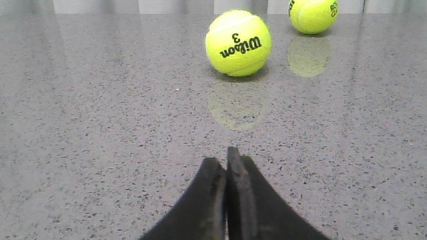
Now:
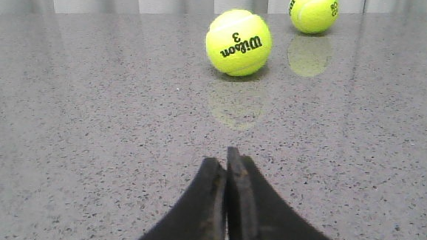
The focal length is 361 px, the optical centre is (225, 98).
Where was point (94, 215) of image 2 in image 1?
[94, 215]
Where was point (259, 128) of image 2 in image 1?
[259, 128]
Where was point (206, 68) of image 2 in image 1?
[206, 68]
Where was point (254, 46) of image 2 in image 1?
[254, 47]
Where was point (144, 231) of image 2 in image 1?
[144, 231]
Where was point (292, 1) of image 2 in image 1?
[292, 1]
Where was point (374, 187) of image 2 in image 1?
[373, 187]
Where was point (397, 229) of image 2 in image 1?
[395, 228]
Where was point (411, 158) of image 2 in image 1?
[410, 158]
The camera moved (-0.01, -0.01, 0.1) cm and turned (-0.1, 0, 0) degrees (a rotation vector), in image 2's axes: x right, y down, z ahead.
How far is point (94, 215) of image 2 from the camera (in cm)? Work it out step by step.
Match in image 1: (94, 215)
Lens distortion: small
Corrected for the turn = (94, 215) rotated by (0.1, 0, 0) degrees = (94, 214)
Disparity in y = 214 - 215 = -1 px, too small to triangulate
Depth by eye ~ 21.3 cm
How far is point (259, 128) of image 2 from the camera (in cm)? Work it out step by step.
Match in image 1: (259, 128)
Lens distortion: small
Corrected for the turn = (259, 128) rotated by (0.1, 0, 0) degrees = (259, 127)
Disparity in y = 127 - 128 = -1 px, too small to triangulate
Depth by eye ~ 29.5 cm
